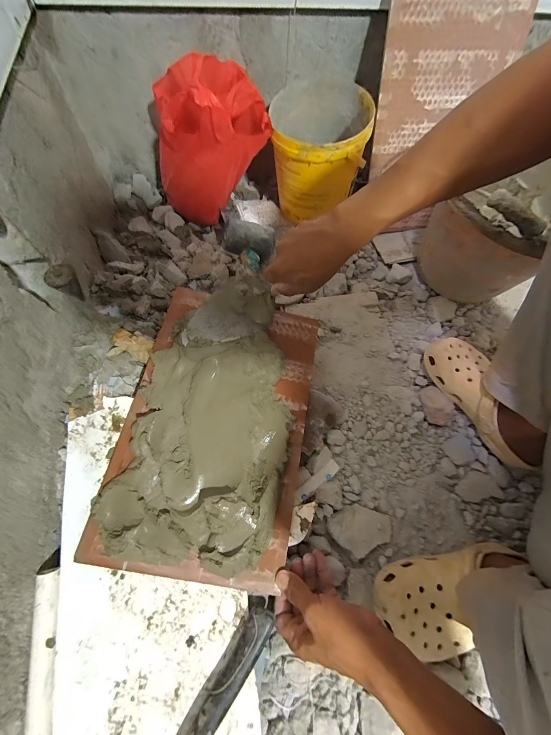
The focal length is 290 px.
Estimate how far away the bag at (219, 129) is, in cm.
57.5
